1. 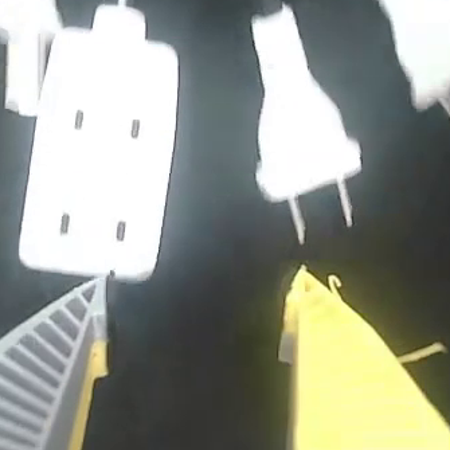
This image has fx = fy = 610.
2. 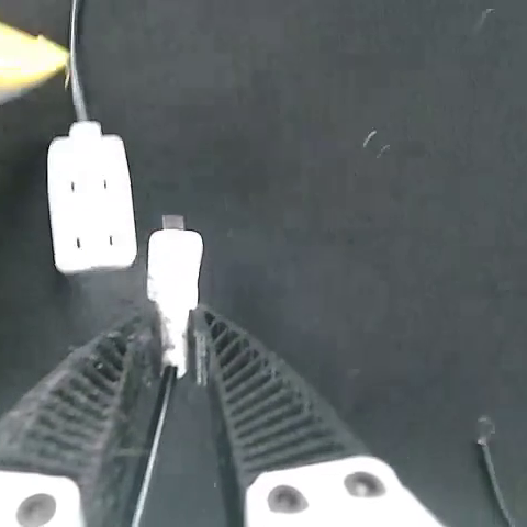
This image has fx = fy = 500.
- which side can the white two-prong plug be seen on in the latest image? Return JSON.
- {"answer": "left"}
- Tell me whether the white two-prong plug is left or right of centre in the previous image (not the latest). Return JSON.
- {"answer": "right"}
